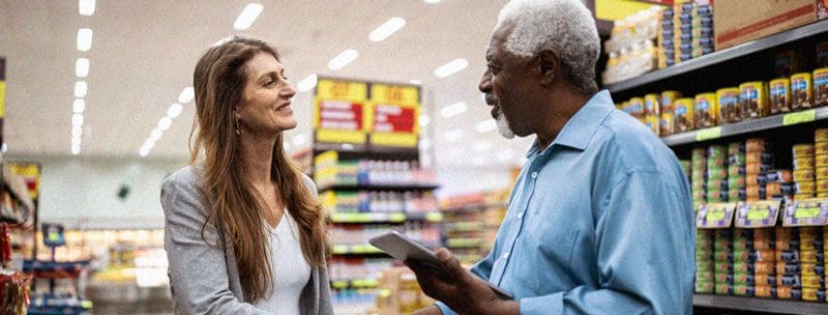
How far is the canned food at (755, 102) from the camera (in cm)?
300.2
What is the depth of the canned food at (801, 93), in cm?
279.5
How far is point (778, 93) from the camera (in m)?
2.893
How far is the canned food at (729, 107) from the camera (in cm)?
312.1
